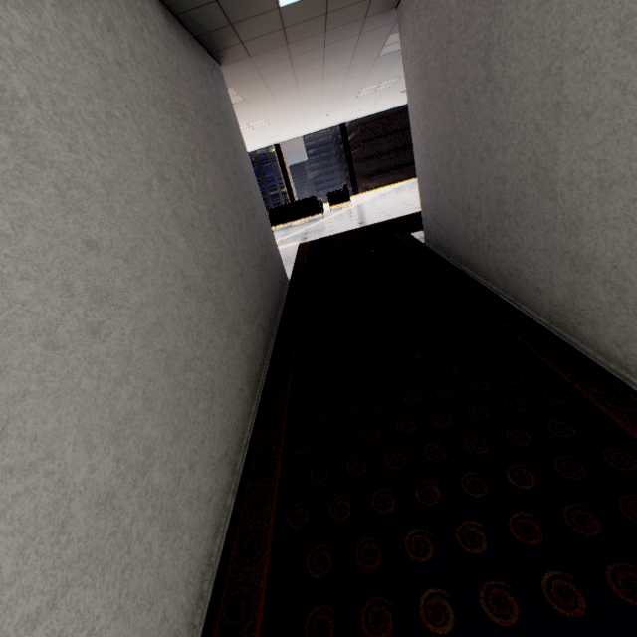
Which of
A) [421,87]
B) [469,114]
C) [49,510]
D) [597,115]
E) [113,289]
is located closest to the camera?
[49,510]

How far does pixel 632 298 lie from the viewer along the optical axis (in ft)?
5.37

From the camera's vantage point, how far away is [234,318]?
97.2 inches

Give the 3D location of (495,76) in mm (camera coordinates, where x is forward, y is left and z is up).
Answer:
(2318, -1286, 1764)

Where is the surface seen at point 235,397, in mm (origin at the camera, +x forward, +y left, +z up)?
(2145, 560, -533)

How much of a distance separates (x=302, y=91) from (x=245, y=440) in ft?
22.9

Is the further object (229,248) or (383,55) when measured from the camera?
(383,55)

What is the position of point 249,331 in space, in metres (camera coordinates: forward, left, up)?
(2.74, 0.60, -0.12)

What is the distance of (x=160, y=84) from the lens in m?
2.16

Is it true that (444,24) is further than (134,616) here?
Yes

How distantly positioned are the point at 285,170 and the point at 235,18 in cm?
1214

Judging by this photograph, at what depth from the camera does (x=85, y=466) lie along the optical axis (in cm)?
97

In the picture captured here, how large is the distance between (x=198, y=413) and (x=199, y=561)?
634 millimetres

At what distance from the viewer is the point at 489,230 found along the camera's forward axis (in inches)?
116

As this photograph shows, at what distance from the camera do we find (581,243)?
6.19ft

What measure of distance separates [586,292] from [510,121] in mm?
1315

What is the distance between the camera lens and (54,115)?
46.3 inches

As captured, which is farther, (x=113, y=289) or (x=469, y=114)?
(x=469, y=114)

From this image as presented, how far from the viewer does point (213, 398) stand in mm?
1847

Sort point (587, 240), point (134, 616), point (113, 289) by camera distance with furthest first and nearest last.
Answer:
1. point (587, 240)
2. point (113, 289)
3. point (134, 616)

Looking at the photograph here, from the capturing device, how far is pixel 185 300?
5.91 ft

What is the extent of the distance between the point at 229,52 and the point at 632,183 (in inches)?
167

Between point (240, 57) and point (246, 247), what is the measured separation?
2665mm
